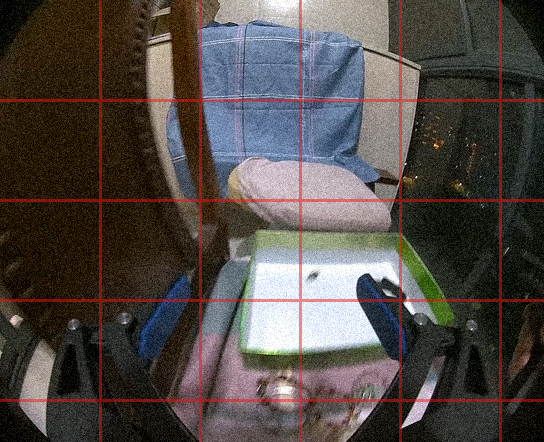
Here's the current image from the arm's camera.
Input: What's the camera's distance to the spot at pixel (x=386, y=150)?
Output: roughly 100cm
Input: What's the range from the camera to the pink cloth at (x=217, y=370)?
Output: roughly 19cm
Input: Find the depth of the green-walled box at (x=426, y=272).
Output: roughly 25cm
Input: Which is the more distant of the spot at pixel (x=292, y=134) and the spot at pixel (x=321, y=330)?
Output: the spot at pixel (x=292, y=134)
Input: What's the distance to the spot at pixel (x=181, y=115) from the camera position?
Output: roughly 22cm
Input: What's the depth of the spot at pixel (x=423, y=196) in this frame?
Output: roughly 93cm
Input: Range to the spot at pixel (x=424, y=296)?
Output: roughly 24cm
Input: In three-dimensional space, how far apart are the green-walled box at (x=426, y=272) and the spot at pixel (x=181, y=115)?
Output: roughly 41cm
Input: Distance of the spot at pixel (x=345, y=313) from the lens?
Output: roughly 28cm
